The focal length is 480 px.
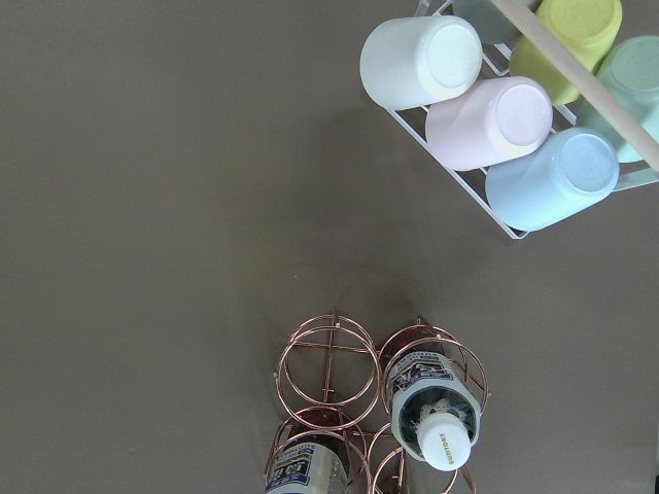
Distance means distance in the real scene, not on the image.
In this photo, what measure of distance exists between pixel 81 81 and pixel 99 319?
0.26 meters

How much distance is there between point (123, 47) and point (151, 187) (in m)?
0.15

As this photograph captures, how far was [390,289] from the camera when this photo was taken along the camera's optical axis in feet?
1.68

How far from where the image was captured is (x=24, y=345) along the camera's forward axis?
51.4 centimetres

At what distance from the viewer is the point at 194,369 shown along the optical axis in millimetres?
514

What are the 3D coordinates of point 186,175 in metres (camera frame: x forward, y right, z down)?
(0.512, -0.153, -0.079)

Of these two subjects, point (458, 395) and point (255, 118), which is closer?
point (458, 395)

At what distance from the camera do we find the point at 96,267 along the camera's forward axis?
51.3 centimetres

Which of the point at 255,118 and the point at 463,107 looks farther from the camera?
the point at 255,118

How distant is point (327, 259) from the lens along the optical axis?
1.680 ft

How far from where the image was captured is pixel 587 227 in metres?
0.51

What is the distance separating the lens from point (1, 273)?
0.51 m

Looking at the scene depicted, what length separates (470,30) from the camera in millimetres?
351

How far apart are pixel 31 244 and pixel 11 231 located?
0.03 meters

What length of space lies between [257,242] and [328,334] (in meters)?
0.12

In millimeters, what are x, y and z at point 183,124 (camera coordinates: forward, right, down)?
(511, -156, -134)

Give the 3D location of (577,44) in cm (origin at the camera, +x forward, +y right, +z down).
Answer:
(34.3, 17.7, -14.7)

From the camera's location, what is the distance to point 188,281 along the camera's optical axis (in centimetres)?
51.3

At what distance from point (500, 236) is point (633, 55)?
21.3cm

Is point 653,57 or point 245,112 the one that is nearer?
point 653,57

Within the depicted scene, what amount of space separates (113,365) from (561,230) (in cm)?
50.1
